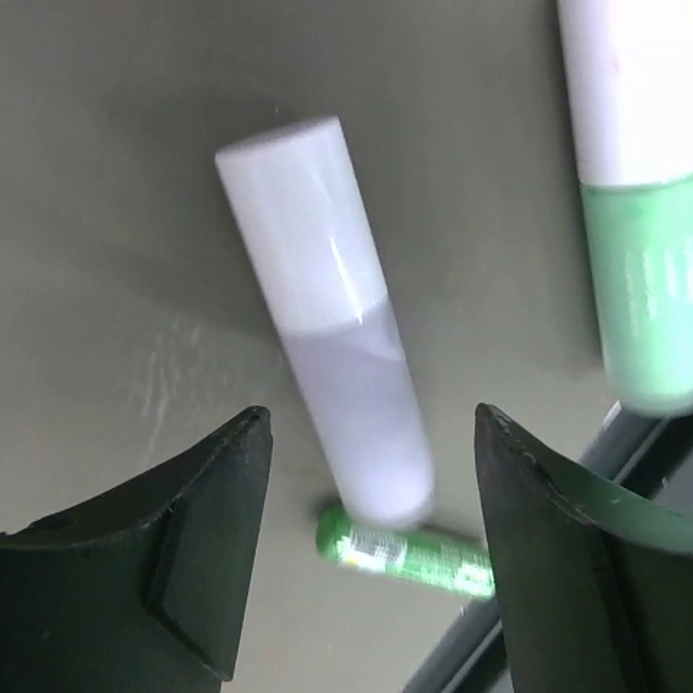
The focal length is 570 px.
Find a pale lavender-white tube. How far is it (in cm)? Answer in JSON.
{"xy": [331, 311], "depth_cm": 13.8}
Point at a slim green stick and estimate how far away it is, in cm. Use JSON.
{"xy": [403, 553], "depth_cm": 19.5}
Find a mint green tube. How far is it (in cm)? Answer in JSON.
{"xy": [641, 217], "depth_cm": 14.2}
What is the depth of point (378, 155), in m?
0.15
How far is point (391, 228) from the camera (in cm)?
15.9
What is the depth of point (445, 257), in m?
0.17
